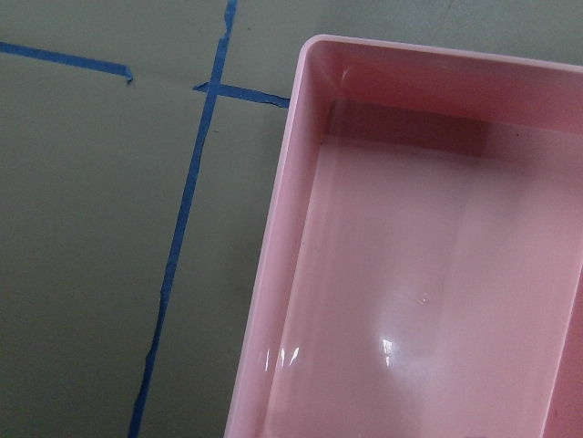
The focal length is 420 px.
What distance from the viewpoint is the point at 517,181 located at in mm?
337

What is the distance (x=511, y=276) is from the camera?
33.8cm

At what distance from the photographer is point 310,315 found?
0.366 metres

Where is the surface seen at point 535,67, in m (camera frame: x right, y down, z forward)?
(0.141, -0.087, 0.244)

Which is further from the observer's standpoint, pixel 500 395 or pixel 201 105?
pixel 201 105

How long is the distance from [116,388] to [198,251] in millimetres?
156

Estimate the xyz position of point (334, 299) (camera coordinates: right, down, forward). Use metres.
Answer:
(0.036, 0.071, 0.362)

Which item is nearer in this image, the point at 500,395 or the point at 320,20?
the point at 500,395

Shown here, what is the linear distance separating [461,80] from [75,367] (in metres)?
0.423

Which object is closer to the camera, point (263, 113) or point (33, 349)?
point (263, 113)

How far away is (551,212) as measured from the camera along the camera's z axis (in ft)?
1.092

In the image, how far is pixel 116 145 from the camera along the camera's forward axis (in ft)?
1.319

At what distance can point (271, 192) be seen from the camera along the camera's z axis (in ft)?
1.228

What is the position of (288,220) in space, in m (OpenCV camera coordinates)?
(-0.003, 0.002, 0.305)

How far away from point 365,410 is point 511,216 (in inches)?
7.89

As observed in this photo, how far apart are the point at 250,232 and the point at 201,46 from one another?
0.177 m

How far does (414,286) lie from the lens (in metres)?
0.351

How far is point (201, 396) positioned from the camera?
38.6 centimetres

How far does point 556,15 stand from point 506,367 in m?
0.284

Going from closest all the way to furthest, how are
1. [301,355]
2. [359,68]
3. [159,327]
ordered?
[359,68]
[301,355]
[159,327]

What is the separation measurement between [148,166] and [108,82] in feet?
0.298

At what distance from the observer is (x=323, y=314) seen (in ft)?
1.193

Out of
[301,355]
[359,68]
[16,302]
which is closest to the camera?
[359,68]
